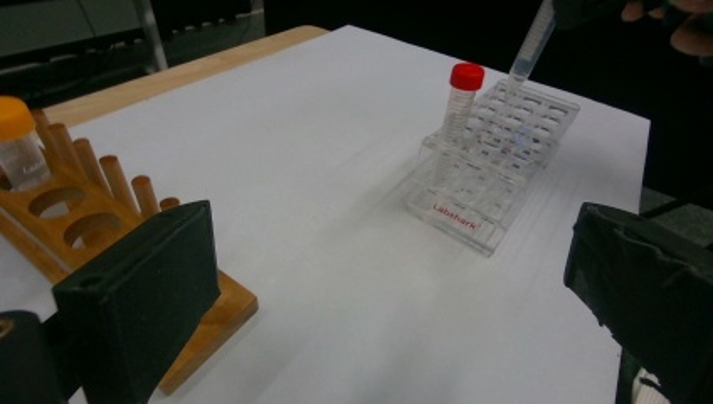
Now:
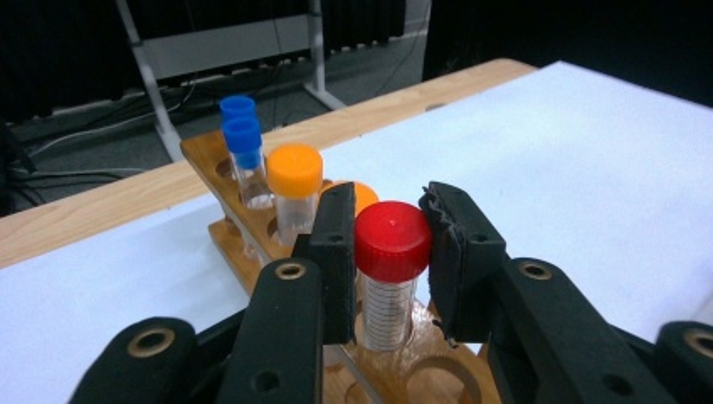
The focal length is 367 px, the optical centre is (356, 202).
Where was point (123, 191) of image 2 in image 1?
out of view
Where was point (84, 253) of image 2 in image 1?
out of view
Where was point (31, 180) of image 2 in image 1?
out of view
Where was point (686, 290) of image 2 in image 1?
[387, 178]
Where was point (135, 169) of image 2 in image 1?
out of view
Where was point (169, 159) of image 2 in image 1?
out of view
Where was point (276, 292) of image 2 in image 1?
on the gripper
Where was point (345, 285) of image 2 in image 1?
on the gripper
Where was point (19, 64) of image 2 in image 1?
out of view
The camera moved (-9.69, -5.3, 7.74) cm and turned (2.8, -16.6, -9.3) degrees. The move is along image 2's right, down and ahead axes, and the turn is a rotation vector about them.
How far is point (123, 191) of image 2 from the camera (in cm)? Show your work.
In image 1: out of view, so can't triangulate
Depth by eye ≈ 35.1 cm
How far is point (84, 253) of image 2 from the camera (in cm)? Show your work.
In image 1: out of view, so can't triangulate
Depth by eye ≈ 26.8 cm
